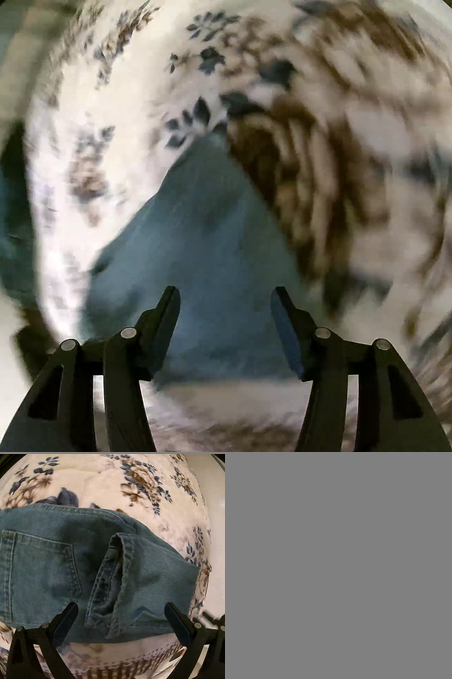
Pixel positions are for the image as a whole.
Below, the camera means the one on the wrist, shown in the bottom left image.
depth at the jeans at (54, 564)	0.138 m.
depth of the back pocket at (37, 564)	0.126 m.
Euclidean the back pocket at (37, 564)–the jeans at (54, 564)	0.028 m.
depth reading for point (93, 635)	0.165 m.
